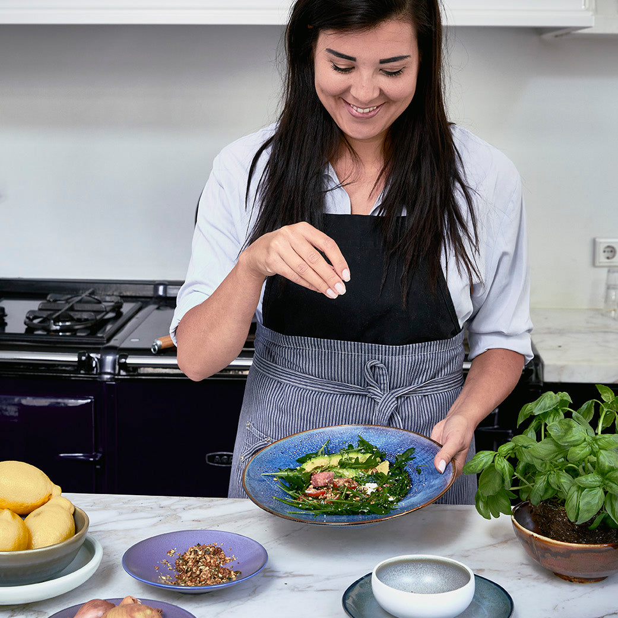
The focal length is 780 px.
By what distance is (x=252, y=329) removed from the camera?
2066 mm

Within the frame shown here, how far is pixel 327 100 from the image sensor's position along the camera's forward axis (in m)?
1.22

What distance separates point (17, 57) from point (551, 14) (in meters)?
1.51

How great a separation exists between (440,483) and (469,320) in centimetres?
52

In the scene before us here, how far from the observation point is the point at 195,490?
1940 mm

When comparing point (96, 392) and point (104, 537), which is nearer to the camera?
point (104, 537)

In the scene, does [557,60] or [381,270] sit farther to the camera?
[557,60]

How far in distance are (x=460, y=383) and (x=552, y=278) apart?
1.10m

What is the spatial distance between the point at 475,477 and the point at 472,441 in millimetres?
64

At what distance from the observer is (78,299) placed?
220cm

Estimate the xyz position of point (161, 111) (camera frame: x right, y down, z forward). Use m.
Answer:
(-0.44, -0.59, 2.33)

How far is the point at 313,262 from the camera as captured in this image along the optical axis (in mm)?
959

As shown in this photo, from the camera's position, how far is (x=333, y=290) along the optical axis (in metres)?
0.96

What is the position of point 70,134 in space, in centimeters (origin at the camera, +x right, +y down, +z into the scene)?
(-72, -53, 236)

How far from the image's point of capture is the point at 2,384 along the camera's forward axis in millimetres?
1899

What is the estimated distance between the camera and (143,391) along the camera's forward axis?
1.88m

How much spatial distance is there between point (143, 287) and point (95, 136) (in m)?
0.48

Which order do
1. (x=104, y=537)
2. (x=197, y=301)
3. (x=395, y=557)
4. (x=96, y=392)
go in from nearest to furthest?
(x=395, y=557) < (x=104, y=537) < (x=197, y=301) < (x=96, y=392)

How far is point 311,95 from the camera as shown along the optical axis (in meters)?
1.33

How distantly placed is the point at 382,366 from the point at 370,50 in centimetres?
51

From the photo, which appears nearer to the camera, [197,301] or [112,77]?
[197,301]

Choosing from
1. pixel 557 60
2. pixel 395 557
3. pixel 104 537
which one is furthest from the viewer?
pixel 557 60

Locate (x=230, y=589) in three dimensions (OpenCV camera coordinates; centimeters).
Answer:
(-9, 32, 89)
